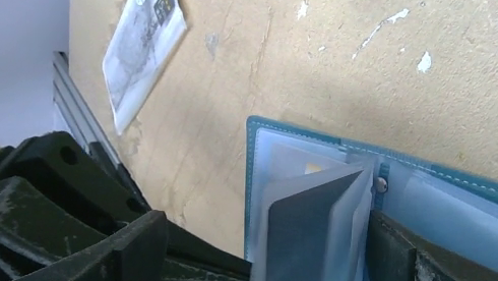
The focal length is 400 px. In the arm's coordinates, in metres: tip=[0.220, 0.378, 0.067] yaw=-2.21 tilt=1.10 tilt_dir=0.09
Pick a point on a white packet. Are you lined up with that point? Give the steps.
White packet: pixel (150, 27)
Going straight down, the gripper lands at: (358, 198)
Offset right in the image: about -0.198 m
Offset up in the image: about 0.103 m
Image right, in the arm's axes = (cos(yaw), sin(yaw)) = (cos(-2.21), sin(-2.21)) = (-0.597, -0.803)
Image up, in the arm's axes = (-sin(yaw), cos(yaw)) = (0.803, -0.597)
Move = offset right * image right + offset up * image up = -0.198 * (-0.597, -0.803) + 0.103 * (0.803, -0.597) = (0.201, 0.098) m
Target = tip + move = (0.220, 0.378) + (0.201, 0.098) = (0.421, 0.476) m
Distance to move = sqrt(0.201^2 + 0.098^2) = 0.224 m
Lined up (within 0.02 m)? 0.224 >= 0.02, so no
